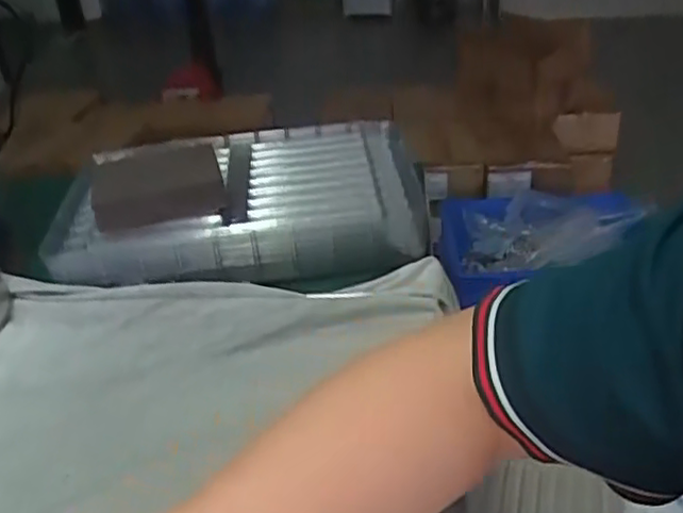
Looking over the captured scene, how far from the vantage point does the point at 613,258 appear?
27.2 cm

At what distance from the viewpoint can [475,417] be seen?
29.8 centimetres

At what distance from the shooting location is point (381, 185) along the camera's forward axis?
557mm

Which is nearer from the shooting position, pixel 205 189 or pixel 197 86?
pixel 205 189

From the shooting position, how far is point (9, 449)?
1.368ft

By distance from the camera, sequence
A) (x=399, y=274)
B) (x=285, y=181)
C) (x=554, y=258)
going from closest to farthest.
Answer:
(x=399, y=274)
(x=285, y=181)
(x=554, y=258)

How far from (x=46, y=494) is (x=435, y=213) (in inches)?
53.89

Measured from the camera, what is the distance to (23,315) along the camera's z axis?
1.677 feet

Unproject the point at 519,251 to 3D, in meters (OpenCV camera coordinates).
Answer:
(0.346, -0.009, 1.380)

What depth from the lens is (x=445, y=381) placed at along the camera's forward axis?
298 mm

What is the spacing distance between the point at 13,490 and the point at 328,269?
24.8cm

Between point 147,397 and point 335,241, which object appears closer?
point 147,397

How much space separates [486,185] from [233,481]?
4.839ft

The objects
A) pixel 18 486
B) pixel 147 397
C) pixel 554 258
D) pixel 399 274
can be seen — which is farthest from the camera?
pixel 554 258

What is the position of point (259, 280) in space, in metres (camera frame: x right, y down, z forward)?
(-0.060, 0.018, 0.521)

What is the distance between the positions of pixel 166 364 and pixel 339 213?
0.16 metres

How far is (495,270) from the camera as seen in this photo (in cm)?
133.5

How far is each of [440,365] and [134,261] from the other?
291mm

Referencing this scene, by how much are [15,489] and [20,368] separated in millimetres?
96

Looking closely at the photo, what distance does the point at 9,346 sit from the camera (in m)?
0.49

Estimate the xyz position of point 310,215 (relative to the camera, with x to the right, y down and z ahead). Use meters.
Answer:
(-0.023, -0.030, 0.512)

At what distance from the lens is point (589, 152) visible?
6.406 feet

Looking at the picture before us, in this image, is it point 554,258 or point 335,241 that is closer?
point 335,241
